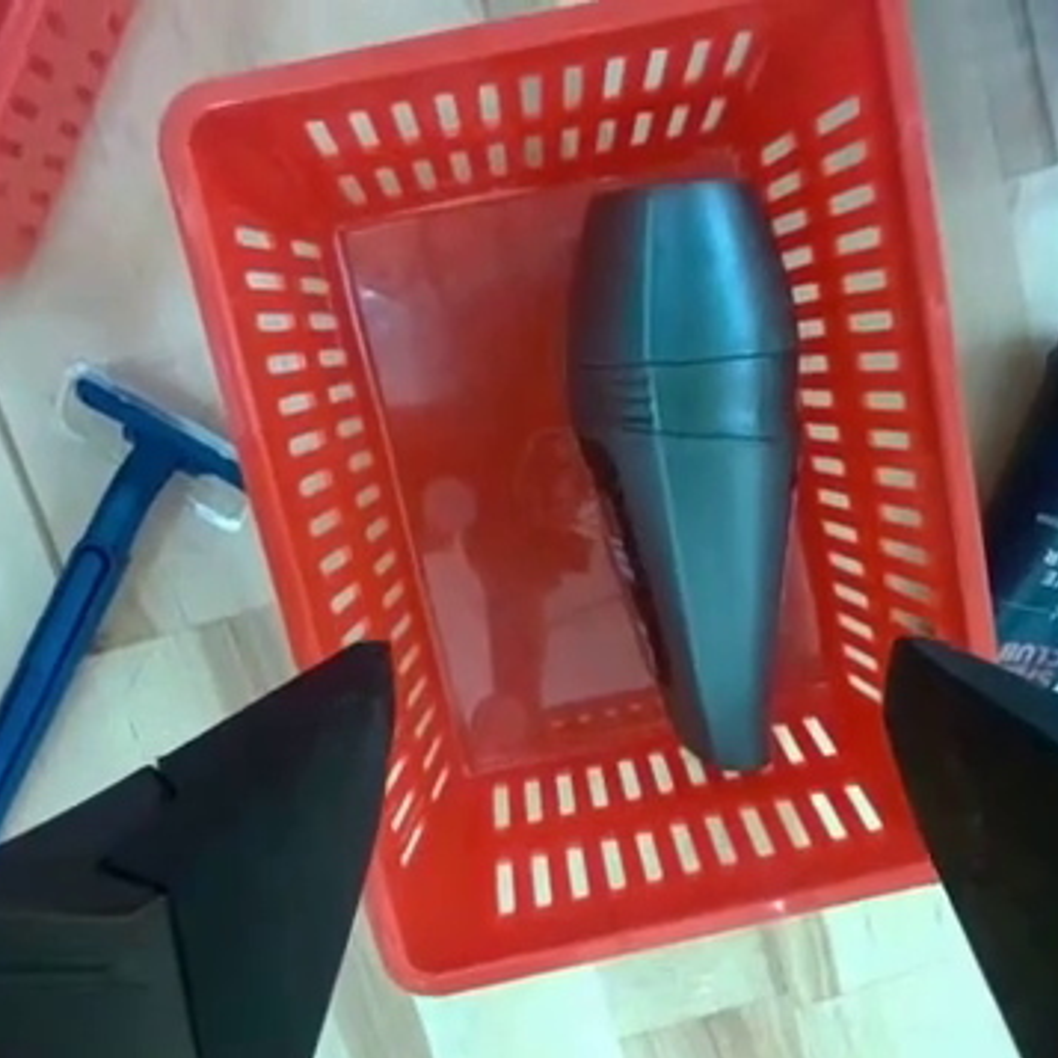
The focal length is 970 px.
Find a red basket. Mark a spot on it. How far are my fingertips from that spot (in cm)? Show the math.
Where the fingertips would meet: pixel (662, 696), depth ≈ 10.9 cm
Red basket: pixel (386, 173), depth ≈ 17.7 cm
Forward = object depth - fingertip depth = 17.7 - 10.9 = 6.8 cm
Right of the fingertips ≈ -4.4 cm
Down from the fingertips ≈ -8.4 cm
Total distance = sqrt(forward^2 + right^2 + down^2) = sqrt(6.8^2 + (-4.4)^2 + (-8.4)^2) = 11.7 cm
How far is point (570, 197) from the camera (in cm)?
19.8
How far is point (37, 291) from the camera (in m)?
0.196
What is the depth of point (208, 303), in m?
0.146
